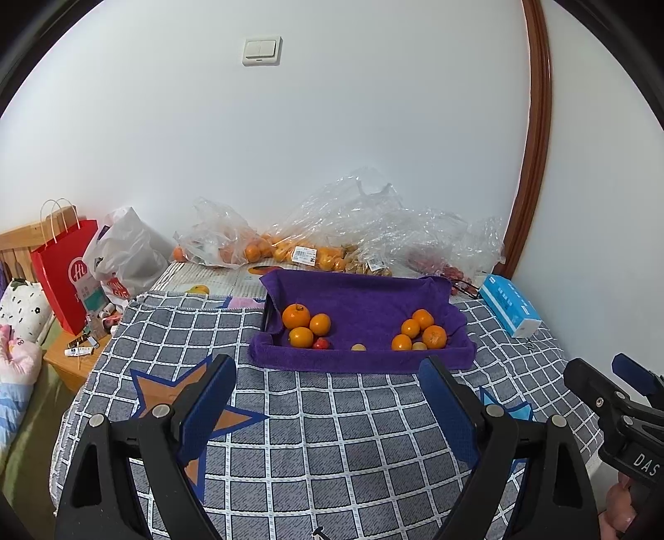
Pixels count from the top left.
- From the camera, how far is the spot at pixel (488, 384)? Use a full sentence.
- The z-distance from the camera to the spot at pixel (488, 384) is 32.6 cm.
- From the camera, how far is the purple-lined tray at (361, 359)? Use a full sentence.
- The z-distance from the camera to the purple-lined tray at (361, 359) is 33.3 cm.
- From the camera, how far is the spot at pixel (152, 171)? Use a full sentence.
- The z-distance from the camera to the spot at pixel (152, 171) is 51.1 cm.
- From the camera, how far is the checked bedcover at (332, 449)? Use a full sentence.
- The z-distance from the camera to the checked bedcover at (332, 449) is 24.0 cm.
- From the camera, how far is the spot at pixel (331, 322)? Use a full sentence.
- The z-distance from the camera to the spot at pixel (331, 322) is 42.5 cm.
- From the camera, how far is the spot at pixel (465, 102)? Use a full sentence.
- The z-distance from the camera to the spot at pixel (465, 102) is 47.0 cm.
